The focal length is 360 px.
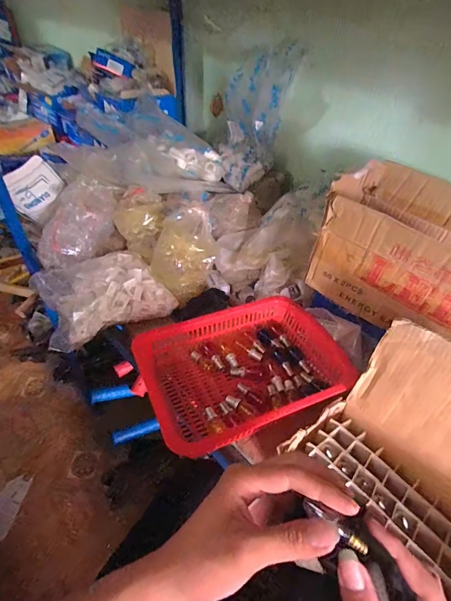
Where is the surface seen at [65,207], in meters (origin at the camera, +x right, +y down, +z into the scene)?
(-0.334, -0.193, 0.739)

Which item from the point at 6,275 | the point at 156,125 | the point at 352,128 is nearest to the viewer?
the point at 352,128

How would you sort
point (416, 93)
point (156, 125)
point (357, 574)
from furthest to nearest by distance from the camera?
point (156, 125) > point (416, 93) > point (357, 574)

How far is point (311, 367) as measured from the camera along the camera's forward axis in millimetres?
571

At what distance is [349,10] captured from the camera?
56.7 centimetres

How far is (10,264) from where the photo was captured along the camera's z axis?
154.9cm

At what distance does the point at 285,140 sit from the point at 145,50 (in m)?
0.46

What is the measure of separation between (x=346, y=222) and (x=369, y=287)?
100 mm

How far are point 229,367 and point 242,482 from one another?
272mm

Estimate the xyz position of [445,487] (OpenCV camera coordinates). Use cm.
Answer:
(25.2, 21.4, 40.8)

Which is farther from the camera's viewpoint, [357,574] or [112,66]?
[112,66]

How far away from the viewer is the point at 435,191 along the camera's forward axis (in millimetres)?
517

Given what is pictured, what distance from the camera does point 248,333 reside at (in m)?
0.61

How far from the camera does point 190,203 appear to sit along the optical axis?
0.63 meters

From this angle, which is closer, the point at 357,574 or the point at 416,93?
the point at 357,574

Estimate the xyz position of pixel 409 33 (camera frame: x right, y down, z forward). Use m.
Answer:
(0.270, -0.394, 0.523)

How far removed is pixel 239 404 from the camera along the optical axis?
1.665ft

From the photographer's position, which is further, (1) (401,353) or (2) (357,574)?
(1) (401,353)

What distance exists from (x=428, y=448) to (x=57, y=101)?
1214 millimetres

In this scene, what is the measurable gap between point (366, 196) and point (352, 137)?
177mm

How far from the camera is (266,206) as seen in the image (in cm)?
75.5

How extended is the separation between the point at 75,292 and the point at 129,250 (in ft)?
0.47

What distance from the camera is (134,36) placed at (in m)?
0.89
